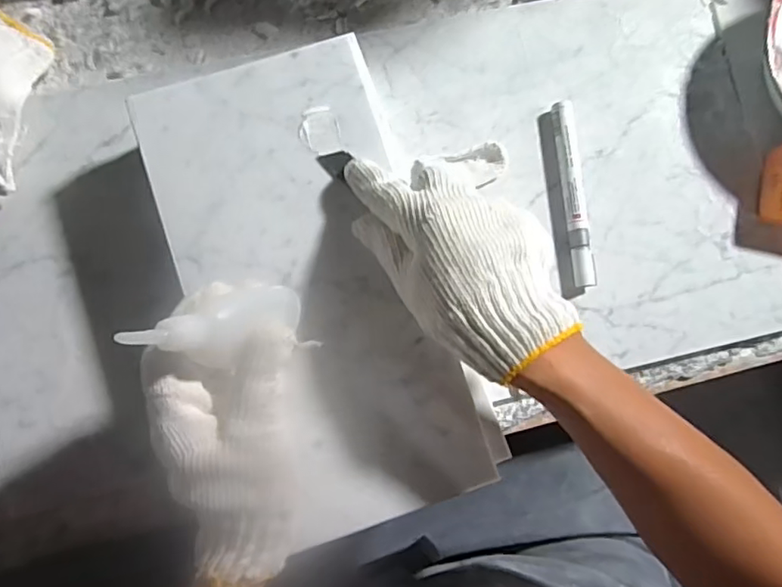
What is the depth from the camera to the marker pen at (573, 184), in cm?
44.2
